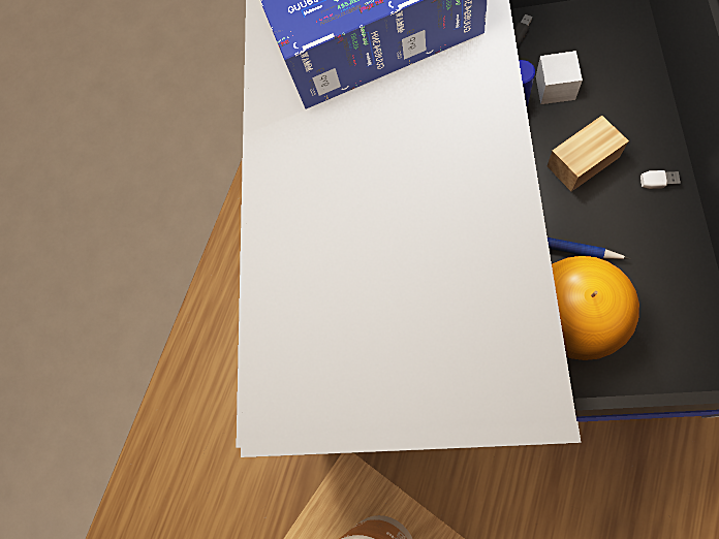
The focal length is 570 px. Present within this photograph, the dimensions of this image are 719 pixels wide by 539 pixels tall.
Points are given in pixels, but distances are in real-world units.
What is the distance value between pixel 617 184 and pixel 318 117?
0.940ft

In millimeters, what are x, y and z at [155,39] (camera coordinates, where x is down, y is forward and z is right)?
(-756, 1865, -671)

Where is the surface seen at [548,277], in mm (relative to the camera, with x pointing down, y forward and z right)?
(5, 387, 126)

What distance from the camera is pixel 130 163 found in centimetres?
173.5

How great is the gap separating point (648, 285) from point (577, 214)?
86mm

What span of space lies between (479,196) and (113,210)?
1529 millimetres

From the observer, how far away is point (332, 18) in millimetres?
399

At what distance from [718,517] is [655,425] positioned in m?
0.098

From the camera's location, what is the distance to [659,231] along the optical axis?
51.6 cm

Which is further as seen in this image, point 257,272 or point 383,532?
point 383,532

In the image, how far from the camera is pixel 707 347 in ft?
1.582

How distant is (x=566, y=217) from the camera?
533 mm

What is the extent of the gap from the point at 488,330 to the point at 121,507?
0.514 m

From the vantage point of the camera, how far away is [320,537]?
24.52 inches

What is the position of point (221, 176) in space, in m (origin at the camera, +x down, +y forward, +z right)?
(-0.274, 1.674, -0.405)

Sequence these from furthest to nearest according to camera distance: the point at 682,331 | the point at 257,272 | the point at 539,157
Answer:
the point at 539,157, the point at 682,331, the point at 257,272

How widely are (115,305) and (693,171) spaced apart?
1474 mm

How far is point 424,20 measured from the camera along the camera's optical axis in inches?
16.18

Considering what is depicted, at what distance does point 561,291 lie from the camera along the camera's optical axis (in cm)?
44.1

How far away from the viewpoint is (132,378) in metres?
1.531

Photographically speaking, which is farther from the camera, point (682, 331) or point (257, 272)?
point (682, 331)

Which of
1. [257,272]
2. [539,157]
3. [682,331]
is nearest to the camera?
[257,272]
